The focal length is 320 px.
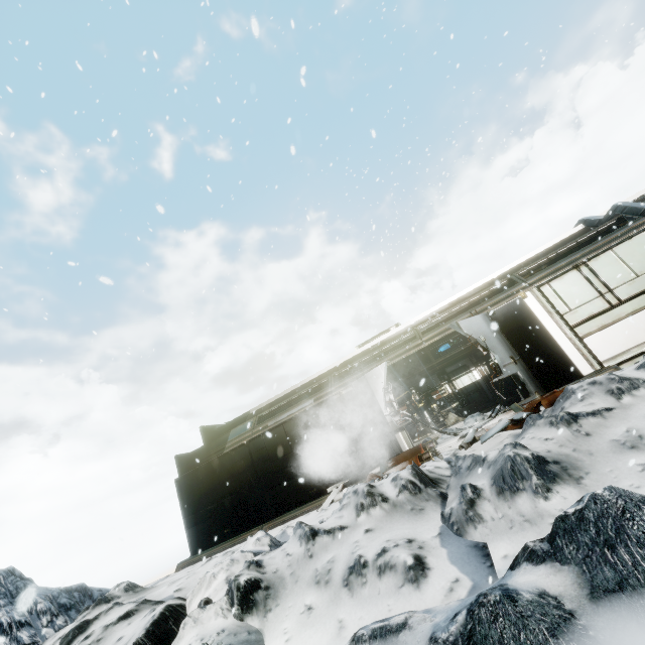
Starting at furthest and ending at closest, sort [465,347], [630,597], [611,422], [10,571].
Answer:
[465,347], [10,571], [611,422], [630,597]

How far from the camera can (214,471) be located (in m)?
12.0

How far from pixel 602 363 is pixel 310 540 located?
27.7ft

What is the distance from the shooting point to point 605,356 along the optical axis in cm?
841

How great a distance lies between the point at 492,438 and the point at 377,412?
10.6ft

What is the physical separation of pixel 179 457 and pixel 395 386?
10823mm

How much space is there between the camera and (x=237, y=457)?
11781 millimetres

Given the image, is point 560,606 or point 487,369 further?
point 487,369

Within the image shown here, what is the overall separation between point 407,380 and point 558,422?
1193 centimetres

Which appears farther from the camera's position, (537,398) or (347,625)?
(537,398)

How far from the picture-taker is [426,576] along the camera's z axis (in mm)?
4031

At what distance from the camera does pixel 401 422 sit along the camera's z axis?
9.55 metres

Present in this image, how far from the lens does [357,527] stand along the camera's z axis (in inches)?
225

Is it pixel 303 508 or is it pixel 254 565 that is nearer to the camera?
pixel 254 565

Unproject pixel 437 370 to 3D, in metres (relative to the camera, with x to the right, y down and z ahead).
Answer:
(6.22, 2.58, 17.39)

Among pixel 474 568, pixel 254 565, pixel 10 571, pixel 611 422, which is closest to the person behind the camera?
pixel 474 568

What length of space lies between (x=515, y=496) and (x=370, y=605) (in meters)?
2.45

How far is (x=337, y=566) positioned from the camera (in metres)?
5.02

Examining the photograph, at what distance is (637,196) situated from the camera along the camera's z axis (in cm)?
1162

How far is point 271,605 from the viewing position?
16.3 feet

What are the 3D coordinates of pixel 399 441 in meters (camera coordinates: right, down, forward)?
(2.38, 3.68, 9.94)

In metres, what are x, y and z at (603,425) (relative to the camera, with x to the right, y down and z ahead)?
(4.36, 1.61, 5.01)

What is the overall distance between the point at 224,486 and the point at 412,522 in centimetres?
857
